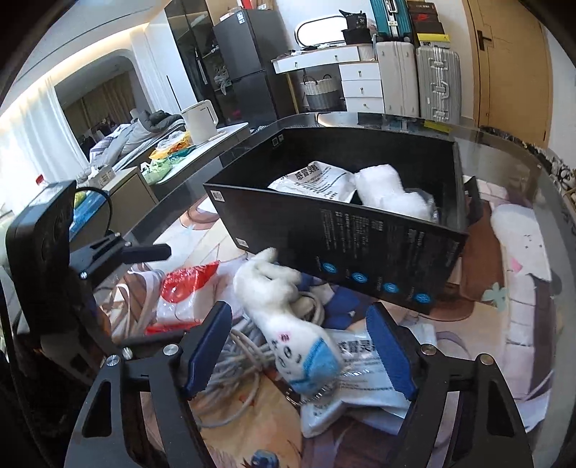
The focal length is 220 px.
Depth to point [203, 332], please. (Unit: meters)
0.080 m.
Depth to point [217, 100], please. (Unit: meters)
2.216 m.
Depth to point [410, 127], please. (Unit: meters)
0.385 m.
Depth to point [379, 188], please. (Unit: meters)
0.129 m.
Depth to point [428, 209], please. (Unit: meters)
0.099 m.
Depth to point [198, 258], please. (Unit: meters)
0.213 m.
